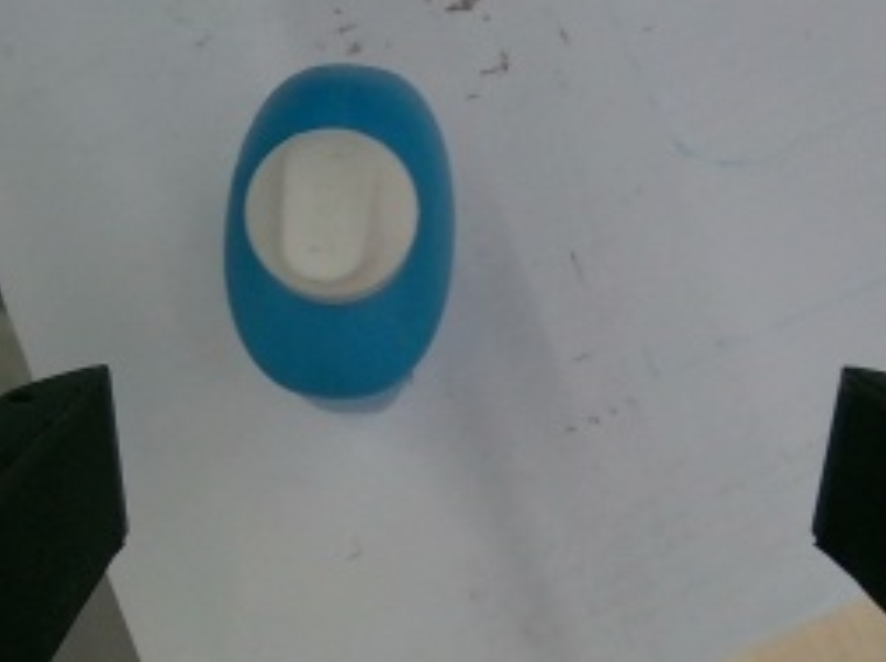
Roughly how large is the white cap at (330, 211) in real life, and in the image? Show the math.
Real size ≈ 3.2 cm
Endpoints: (271, 152), (395, 276)
Apparent size = √((395 - 271)² + (276 - 152)²) = 175 px
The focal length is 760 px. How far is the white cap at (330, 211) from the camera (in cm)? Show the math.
Depth = focal length · real size / apparent size = 760 · 3.2 / 175 = 13.9 cm
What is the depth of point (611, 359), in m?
0.334
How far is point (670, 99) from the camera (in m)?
0.343
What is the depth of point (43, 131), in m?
0.335
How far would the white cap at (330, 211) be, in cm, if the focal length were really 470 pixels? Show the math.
Depth = focal length · real size / apparent size = 470 · 3.2 / 175 = 8.6 cm
